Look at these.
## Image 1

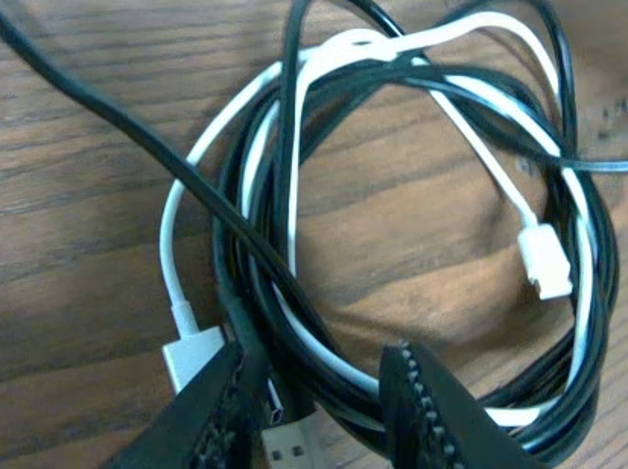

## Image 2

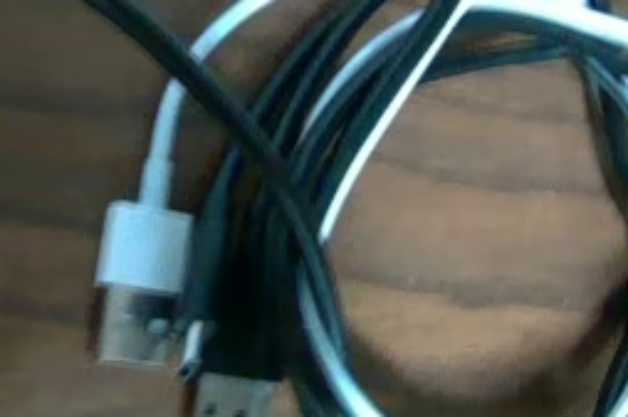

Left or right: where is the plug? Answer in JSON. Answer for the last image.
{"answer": "left"}
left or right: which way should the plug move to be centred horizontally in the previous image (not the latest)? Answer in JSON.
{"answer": "left"}
